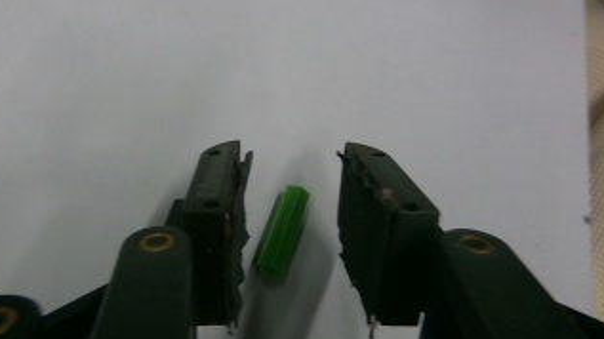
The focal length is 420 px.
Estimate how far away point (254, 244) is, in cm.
11.2
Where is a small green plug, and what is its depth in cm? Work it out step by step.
Position in the image: (282, 231)
Edge pixels: (263, 282), (301, 187)
Span in pixels = √((301 - 263)² + (282 - 187)²) = 102 px
Actual span ≈ 2.8 cm
Distance = focal length × actual span / span in pixels = 420 × 2.8 / 102 = 11.5 cm
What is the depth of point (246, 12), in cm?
14.4
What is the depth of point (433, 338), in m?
0.069
